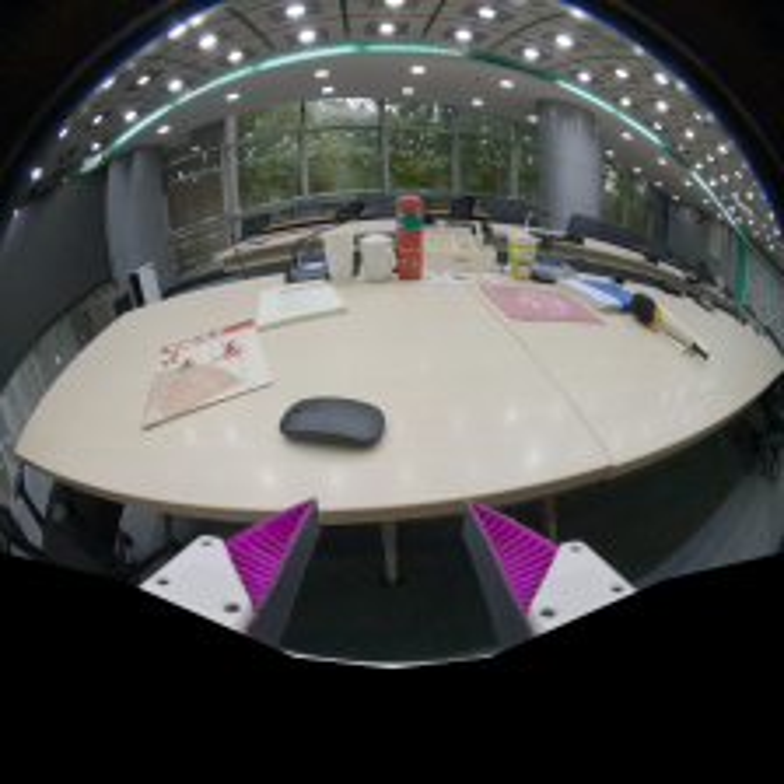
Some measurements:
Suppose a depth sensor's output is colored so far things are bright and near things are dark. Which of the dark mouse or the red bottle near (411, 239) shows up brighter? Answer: the red bottle
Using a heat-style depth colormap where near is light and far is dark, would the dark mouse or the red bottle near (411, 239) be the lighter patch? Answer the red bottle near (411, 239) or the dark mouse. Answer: the dark mouse
